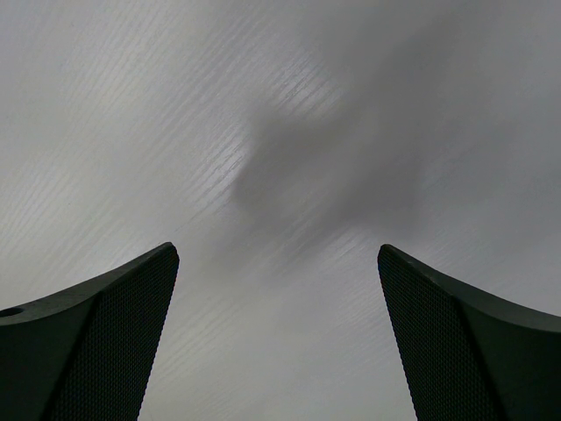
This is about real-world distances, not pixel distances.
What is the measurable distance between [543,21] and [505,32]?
0.01m

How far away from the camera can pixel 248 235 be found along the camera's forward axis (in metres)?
0.19

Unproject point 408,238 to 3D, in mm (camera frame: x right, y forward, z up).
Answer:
(65, 176, -14)

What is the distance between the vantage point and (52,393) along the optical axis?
0.234 feet

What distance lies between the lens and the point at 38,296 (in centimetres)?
23.4

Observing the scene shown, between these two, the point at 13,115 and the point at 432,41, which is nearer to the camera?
the point at 432,41

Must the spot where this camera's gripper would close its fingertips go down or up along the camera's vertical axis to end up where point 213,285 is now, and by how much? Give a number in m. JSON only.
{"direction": "down", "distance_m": 0.027}

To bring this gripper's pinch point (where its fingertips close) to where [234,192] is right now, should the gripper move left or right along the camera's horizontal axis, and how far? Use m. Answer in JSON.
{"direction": "left", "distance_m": 0.022}

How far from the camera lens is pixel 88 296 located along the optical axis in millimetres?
88

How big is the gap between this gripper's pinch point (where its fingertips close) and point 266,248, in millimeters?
42

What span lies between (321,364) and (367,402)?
4.2 centimetres

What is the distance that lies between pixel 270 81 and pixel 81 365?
131 mm

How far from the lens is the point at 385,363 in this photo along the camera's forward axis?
0.21 m

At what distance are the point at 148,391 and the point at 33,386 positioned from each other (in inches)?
8.53

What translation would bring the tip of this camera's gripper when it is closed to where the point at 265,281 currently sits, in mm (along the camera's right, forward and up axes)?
(-7, 50, -23)

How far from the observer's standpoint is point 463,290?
95mm

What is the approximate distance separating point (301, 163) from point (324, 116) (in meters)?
0.03

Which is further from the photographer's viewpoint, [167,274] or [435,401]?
[167,274]

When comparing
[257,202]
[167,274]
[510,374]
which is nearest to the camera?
[510,374]

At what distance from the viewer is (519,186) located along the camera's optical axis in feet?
0.52

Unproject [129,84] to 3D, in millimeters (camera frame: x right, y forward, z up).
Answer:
(-76, 170, 62)

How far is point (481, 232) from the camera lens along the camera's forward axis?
168 mm

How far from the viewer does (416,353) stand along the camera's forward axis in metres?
0.11

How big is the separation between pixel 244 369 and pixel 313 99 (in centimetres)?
17.6

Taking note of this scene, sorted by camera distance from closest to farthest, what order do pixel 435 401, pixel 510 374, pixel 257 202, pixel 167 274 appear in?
pixel 510 374 < pixel 435 401 < pixel 167 274 < pixel 257 202

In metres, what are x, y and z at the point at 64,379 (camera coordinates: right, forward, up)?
(-0.048, 0.075, -0.037)

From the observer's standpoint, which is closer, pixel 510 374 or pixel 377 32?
pixel 510 374
